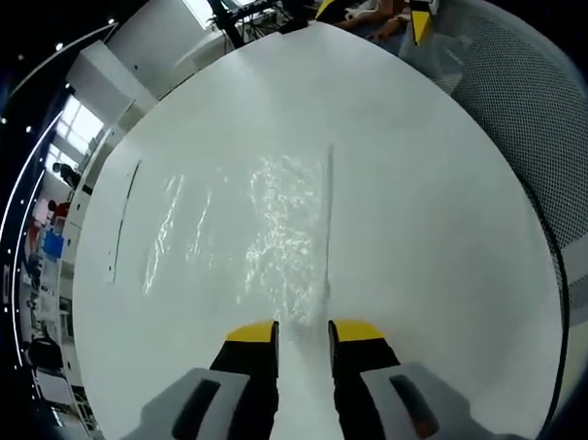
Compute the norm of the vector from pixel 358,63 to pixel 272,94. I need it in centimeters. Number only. 14.7
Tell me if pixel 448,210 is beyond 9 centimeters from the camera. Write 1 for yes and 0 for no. 1
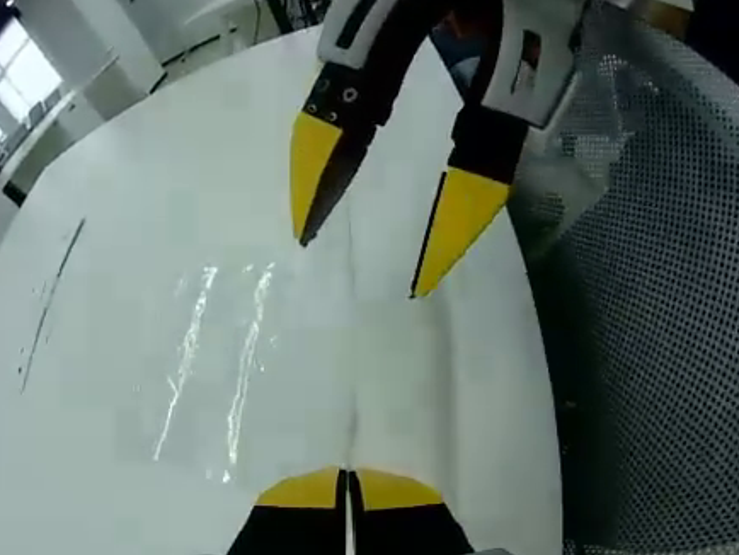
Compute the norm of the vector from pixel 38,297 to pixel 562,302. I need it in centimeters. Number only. 67.5
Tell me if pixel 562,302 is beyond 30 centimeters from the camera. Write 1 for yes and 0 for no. 0
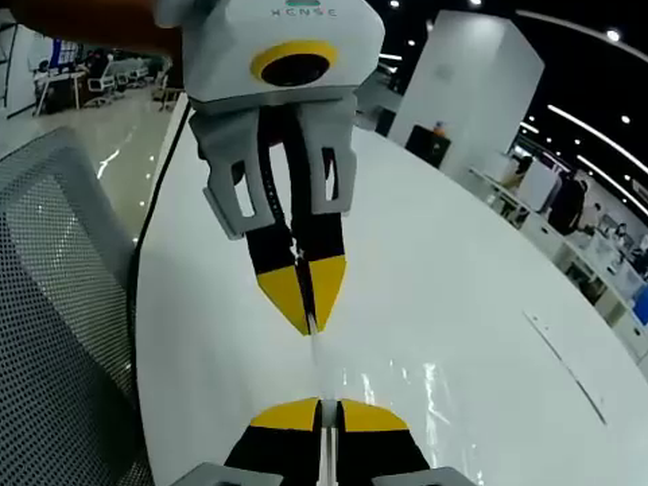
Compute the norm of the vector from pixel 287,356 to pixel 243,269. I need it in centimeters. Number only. 10.9
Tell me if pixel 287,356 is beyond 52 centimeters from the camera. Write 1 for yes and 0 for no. 0
